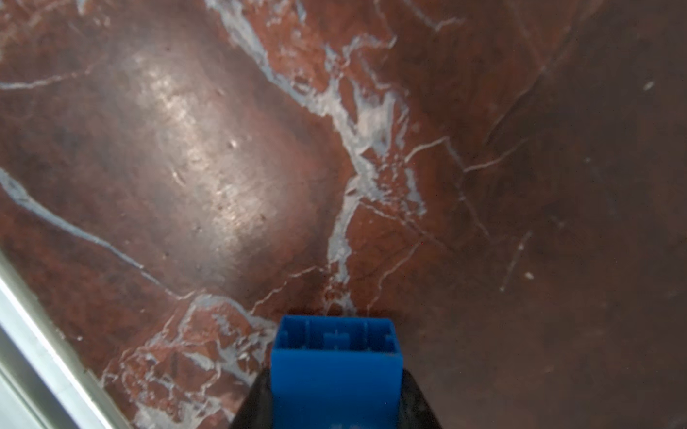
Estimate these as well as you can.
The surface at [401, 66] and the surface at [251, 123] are 1.6 in apart.
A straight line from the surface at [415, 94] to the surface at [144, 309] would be 3.7 in long.
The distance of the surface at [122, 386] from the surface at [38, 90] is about 3.3 in.
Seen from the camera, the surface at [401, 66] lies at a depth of 3.2 in.
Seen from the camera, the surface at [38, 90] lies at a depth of 3.1 in.
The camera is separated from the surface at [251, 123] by 3.3 in.
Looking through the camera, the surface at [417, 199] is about 3.6 in away.
